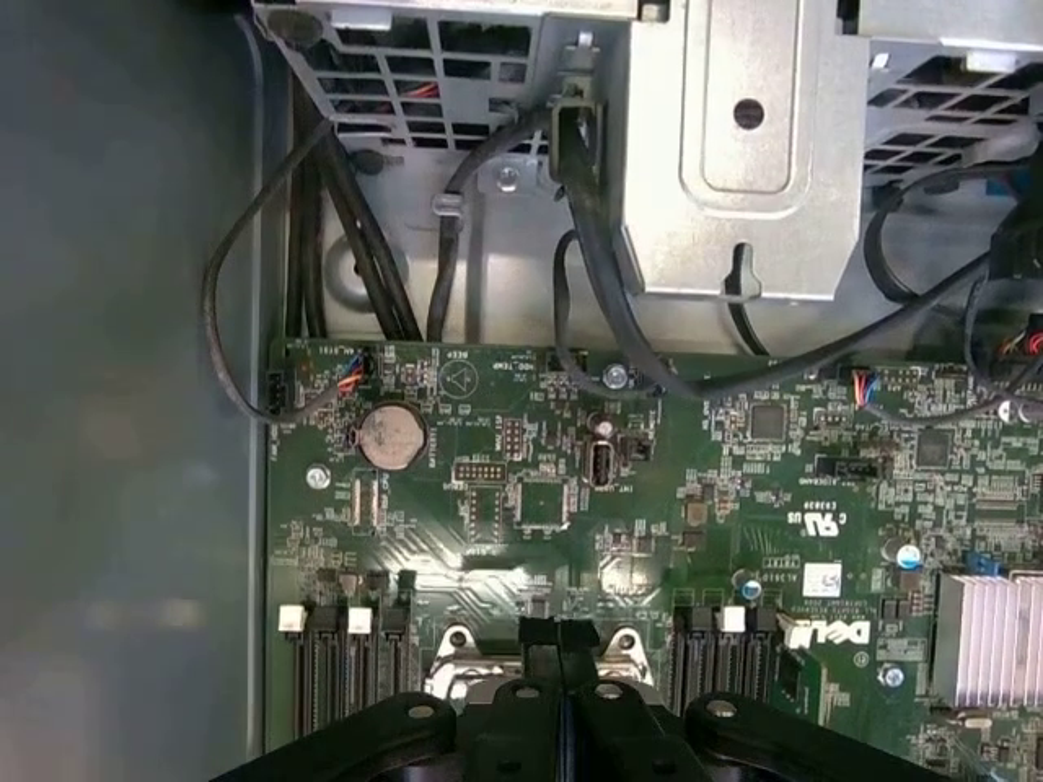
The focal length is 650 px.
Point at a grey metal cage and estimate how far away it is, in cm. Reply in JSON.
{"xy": [734, 165], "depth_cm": 12.7}
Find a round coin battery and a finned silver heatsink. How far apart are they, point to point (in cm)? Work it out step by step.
Round coin battery: pixel (390, 437), depth ≈ 20.4 cm
Finned silver heatsink: pixel (985, 639), depth ≈ 21.4 cm
Difference in the image plane ≈ 20.9 cm
Depth difference = 21.4 - 20.4 = 1.0 cm
Distance = sqrt(difference in the image plane^2 + depth difference^2) = sqrt(20.9^2 + 1.0^2) = 20.9 cm
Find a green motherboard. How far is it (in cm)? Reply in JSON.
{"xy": [538, 489], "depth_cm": 21.3}
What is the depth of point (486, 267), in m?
0.223
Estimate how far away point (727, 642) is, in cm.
21.5
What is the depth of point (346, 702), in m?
0.209
